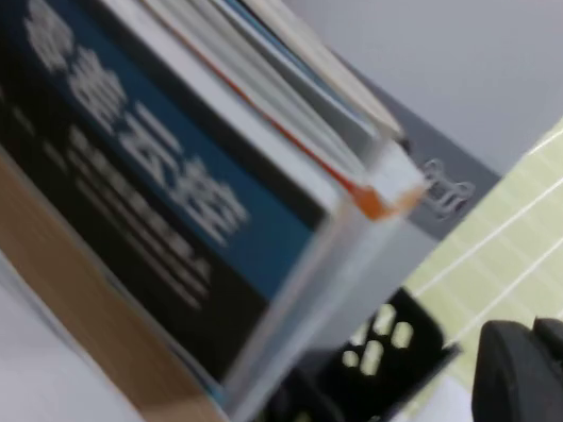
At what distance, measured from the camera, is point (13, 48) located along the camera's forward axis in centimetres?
12.0

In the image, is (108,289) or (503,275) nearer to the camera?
(108,289)

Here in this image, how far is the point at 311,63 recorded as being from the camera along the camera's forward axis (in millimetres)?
102

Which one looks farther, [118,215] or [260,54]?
[118,215]

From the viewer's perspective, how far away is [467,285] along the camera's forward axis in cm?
53.1

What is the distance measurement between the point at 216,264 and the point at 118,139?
2.7 centimetres

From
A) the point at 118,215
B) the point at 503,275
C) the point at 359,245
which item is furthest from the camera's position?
the point at 503,275

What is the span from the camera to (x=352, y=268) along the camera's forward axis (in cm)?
15.5

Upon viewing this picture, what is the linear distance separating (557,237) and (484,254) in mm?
96

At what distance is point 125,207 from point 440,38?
0.529 feet

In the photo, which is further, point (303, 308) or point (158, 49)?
point (303, 308)

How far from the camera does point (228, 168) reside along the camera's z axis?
0.097m

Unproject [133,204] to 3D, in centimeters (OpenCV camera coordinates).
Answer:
(-2.6, -0.1, 11.5)

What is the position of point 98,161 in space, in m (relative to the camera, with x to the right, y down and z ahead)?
(-0.033, -0.009, 0.117)

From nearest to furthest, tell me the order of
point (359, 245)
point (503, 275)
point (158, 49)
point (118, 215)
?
point (158, 49) < point (118, 215) < point (359, 245) < point (503, 275)

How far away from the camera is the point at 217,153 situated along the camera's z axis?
3.83 inches

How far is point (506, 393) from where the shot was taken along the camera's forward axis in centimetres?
9.7

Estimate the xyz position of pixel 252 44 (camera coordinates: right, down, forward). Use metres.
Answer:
(-0.004, -0.026, 0.099)

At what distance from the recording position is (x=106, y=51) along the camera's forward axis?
4.09 inches

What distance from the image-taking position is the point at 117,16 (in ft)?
0.325

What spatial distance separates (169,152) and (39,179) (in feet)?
0.136

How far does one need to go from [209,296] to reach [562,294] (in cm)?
52.2

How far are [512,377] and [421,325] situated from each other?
259 millimetres
